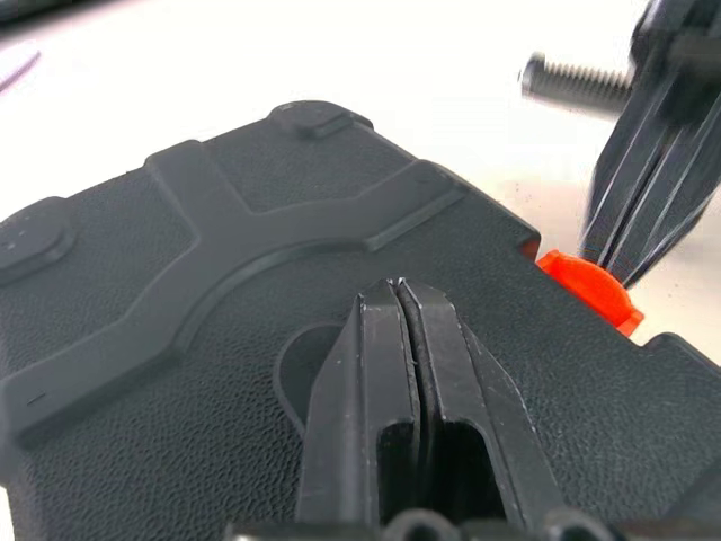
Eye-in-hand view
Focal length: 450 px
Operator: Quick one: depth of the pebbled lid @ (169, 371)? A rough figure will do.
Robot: 4 inches.
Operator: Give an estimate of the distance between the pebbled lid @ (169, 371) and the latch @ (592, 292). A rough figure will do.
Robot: 4 inches.
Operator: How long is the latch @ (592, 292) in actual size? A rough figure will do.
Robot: 1 inch.
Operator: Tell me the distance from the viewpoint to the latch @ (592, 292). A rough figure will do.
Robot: 4 inches.
